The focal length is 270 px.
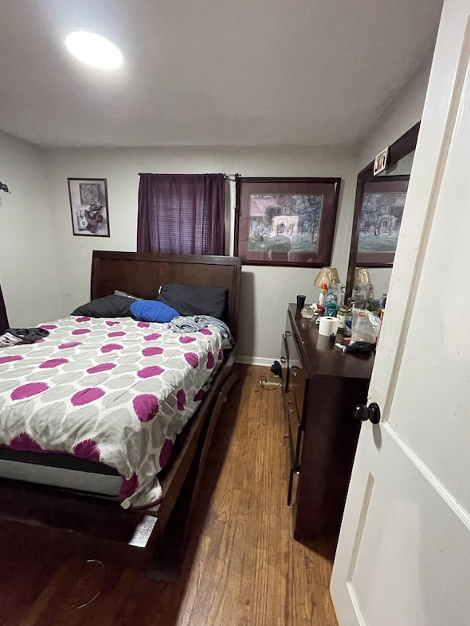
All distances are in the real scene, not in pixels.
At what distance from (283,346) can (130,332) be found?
1.42m

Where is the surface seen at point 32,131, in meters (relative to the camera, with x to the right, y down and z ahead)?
(-1.95, -1.74, 2.69)

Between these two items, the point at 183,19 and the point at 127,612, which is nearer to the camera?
the point at 127,612

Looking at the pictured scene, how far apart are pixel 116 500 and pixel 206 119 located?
2608mm

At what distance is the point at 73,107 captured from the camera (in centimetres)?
215

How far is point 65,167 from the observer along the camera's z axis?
3196 mm

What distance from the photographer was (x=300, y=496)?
1264 mm

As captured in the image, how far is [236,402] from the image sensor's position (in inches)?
99.2

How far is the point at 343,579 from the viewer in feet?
3.18

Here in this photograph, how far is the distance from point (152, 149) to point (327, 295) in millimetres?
2423

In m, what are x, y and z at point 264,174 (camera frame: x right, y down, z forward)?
(0.30, -1.41, 2.86)

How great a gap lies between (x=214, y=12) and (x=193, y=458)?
2140 mm

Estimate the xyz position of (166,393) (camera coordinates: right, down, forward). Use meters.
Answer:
(-0.33, 0.39, 1.29)

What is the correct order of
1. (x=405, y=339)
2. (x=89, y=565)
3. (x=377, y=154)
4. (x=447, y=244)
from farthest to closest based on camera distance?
(x=377, y=154)
(x=89, y=565)
(x=405, y=339)
(x=447, y=244)

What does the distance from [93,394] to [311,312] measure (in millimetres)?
1517

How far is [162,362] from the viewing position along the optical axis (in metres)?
1.62

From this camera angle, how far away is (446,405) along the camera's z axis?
1.84 feet

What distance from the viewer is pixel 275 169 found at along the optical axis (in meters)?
2.83

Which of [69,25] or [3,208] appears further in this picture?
[3,208]

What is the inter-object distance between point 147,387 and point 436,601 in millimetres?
1147

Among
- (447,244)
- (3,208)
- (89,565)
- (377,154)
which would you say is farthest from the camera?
(3,208)

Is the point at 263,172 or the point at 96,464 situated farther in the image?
the point at 263,172

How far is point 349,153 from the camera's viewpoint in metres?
2.71
